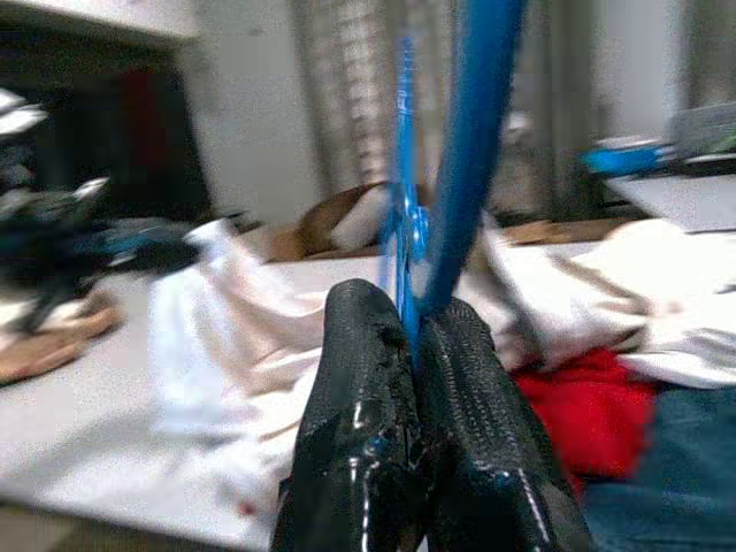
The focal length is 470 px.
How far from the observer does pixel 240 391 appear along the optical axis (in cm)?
33.7

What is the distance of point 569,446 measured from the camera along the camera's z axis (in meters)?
0.248

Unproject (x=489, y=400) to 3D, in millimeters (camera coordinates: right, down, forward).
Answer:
(16, 18, 61)

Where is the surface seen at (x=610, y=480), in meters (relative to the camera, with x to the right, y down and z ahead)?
(0.125, 0.109, 0.237)

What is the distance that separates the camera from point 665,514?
22.2 centimetres

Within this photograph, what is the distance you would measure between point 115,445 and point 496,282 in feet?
1.175

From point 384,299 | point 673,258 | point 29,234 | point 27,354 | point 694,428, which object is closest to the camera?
point 384,299

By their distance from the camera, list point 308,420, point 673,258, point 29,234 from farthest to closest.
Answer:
1. point 673,258
2. point 29,234
3. point 308,420

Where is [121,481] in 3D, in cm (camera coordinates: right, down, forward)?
(-19.0, 16.4, 35.6)

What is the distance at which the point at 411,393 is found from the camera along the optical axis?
0.064m

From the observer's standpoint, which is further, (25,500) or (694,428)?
(25,500)

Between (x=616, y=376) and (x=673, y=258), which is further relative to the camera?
(x=673, y=258)

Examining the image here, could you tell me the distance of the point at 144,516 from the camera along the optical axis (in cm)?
31.6

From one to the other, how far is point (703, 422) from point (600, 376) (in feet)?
0.172

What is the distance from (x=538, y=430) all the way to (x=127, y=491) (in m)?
0.376

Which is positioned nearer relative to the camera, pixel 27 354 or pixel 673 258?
pixel 673 258

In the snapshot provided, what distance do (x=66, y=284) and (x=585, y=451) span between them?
0.339m

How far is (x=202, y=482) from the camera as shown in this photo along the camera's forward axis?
33.4 cm

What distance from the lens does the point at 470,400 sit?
6.2cm

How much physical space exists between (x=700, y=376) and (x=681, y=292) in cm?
10.0

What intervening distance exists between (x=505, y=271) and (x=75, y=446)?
40.9cm

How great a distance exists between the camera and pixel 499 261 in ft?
0.917

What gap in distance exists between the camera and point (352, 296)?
0.275 ft
